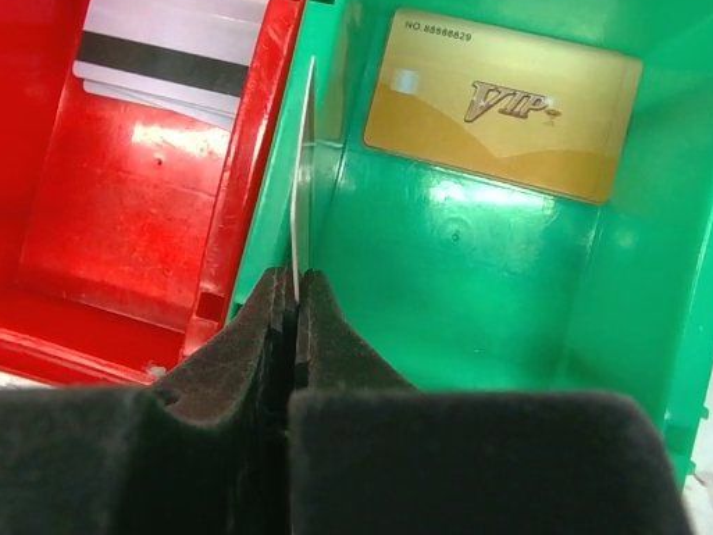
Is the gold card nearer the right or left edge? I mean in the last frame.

right

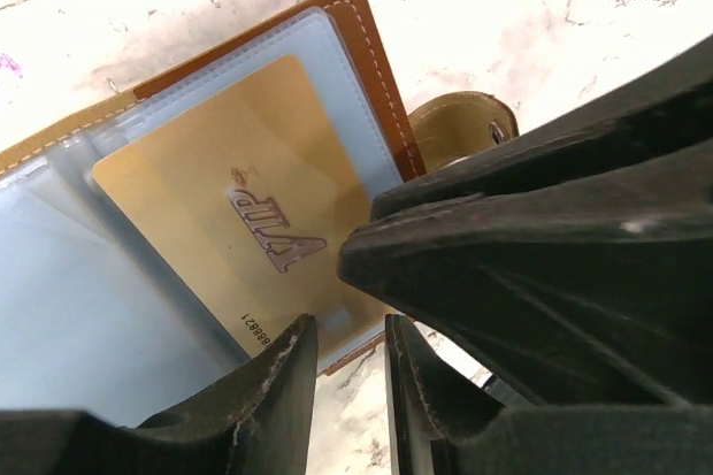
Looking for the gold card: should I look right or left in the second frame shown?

left

